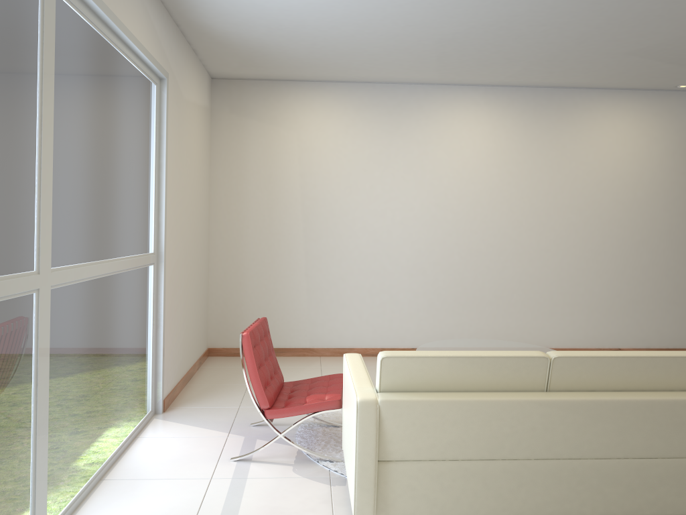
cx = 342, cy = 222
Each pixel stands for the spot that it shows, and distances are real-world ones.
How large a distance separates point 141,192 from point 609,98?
5.56 m

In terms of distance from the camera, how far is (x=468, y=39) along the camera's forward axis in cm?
535

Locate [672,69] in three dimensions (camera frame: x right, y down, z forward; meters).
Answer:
(3.47, -1.61, 6.23)

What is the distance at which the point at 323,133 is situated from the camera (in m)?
6.89

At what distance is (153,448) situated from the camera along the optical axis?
13.0 feet

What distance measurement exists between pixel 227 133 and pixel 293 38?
1816 millimetres

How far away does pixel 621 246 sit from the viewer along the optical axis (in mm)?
7078

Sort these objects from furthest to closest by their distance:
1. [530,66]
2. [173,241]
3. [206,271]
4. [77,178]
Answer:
[206,271] > [530,66] > [173,241] > [77,178]

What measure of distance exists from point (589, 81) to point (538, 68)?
3.04 feet

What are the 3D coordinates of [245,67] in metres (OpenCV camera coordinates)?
(-1.04, -1.66, 6.36)

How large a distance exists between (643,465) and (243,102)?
5.44 m

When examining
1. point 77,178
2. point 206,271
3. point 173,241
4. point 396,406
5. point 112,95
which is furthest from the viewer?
point 206,271

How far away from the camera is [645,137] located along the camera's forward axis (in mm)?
7110

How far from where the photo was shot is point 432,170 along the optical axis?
6.96 metres

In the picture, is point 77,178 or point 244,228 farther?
point 244,228

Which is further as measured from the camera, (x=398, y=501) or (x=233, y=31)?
(x=233, y=31)

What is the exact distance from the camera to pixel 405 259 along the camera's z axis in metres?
6.93

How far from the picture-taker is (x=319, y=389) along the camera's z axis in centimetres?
407

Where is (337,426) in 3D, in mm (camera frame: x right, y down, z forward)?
(-37, 1511, 4404)

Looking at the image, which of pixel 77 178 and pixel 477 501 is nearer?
pixel 477 501

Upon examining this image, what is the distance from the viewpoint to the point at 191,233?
5787 mm

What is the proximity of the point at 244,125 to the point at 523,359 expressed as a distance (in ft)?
16.1

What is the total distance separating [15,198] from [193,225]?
3.41 metres
